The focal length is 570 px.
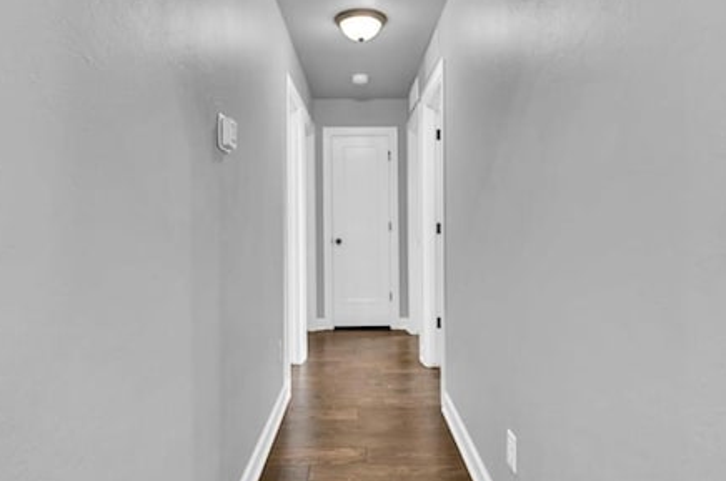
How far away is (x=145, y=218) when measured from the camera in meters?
1.29

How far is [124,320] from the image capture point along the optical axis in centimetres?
119

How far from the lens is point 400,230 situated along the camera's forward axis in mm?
5816

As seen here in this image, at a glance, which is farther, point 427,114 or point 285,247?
point 427,114

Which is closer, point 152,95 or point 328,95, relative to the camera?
point 152,95

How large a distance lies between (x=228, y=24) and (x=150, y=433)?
4.64 ft

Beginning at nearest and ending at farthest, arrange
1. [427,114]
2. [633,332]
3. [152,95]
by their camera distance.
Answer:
1. [633,332]
2. [152,95]
3. [427,114]

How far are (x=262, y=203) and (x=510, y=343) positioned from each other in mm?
1367

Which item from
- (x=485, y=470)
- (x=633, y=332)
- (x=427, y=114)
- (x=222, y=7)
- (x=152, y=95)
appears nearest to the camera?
(x=633, y=332)

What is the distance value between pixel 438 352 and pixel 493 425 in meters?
2.12

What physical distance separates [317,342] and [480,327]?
3.03 meters

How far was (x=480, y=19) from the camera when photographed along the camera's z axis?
235 cm

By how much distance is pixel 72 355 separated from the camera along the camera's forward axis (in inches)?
38.9

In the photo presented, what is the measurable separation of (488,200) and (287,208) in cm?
162

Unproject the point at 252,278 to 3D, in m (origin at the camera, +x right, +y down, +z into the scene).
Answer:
(-0.48, 0.16, 2.47)

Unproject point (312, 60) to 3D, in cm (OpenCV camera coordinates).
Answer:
(-40, -143, 443)

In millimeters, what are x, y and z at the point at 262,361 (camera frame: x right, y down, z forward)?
(-481, 576, 2737)

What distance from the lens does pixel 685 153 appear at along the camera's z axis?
2.97 ft

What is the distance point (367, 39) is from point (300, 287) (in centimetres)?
198

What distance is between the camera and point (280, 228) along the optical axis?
3.32 meters

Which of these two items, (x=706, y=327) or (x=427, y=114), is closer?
(x=706, y=327)

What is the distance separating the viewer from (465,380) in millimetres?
2772

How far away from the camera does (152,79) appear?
1.31m
